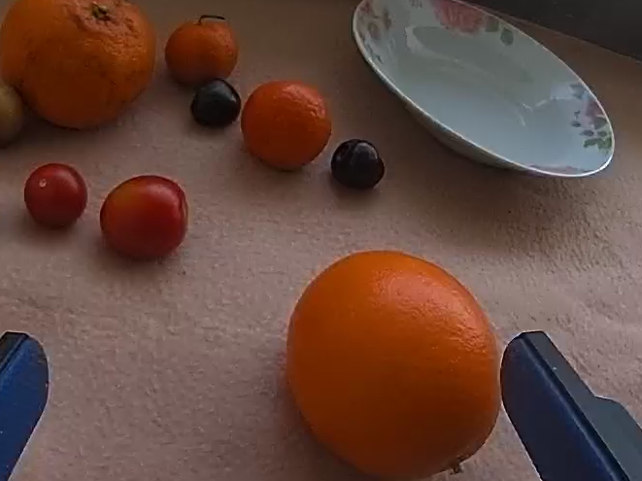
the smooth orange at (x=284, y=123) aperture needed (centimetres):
4.0
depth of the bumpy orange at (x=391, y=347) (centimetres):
15.4
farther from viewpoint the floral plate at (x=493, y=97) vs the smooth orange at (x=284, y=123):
floral plate
